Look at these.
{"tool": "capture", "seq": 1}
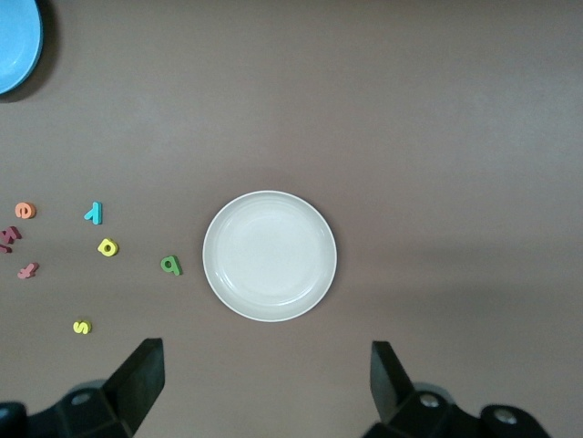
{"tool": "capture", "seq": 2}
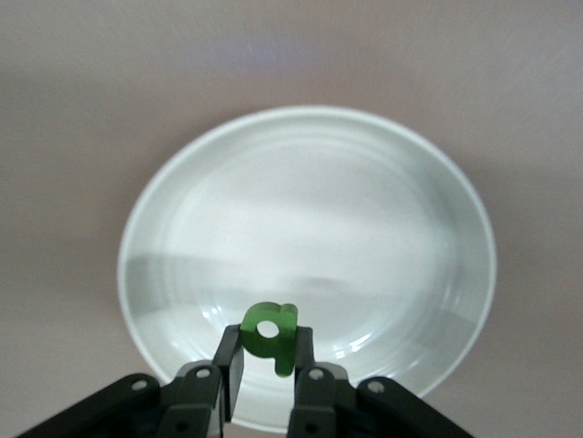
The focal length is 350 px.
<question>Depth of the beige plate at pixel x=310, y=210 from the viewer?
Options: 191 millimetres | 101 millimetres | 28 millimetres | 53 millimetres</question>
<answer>191 millimetres</answer>
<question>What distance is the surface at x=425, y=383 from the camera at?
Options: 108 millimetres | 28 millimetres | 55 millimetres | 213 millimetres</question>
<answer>213 millimetres</answer>
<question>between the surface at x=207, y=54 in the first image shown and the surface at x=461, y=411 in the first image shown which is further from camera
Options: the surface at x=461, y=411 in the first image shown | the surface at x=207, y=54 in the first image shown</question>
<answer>the surface at x=207, y=54 in the first image shown</answer>
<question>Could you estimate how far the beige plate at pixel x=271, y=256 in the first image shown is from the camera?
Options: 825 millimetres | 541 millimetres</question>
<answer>541 millimetres</answer>
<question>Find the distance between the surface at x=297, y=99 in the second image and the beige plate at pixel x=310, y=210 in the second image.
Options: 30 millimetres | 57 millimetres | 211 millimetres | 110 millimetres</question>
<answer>57 millimetres</answer>
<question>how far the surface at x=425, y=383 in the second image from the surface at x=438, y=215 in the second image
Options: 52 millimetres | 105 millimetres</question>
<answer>105 millimetres</answer>
